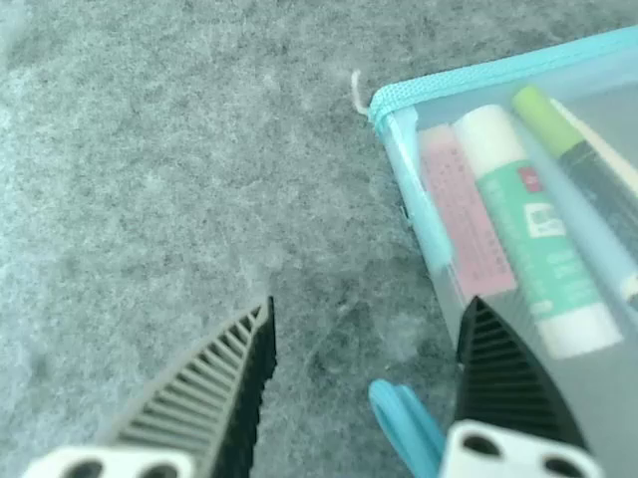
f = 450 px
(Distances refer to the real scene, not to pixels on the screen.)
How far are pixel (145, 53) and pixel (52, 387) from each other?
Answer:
About 13.6 centimetres
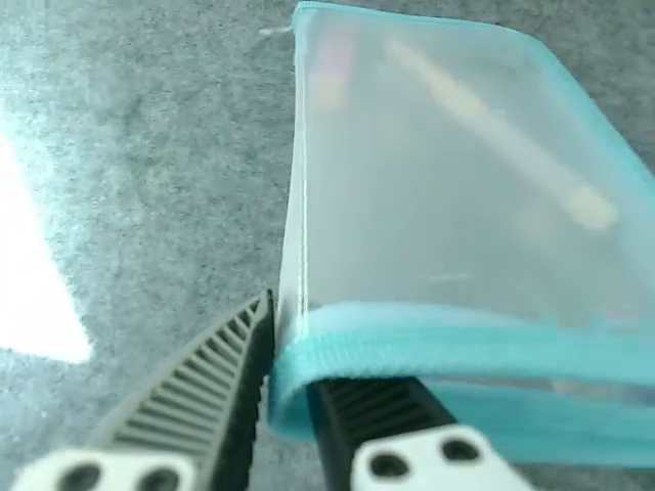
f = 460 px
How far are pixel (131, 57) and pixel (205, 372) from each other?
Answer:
About 20.4 centimetres
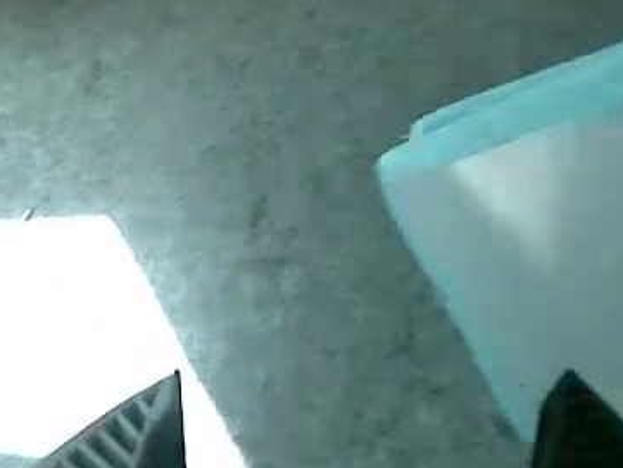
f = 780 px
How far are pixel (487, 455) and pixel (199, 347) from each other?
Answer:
About 12.8 centimetres
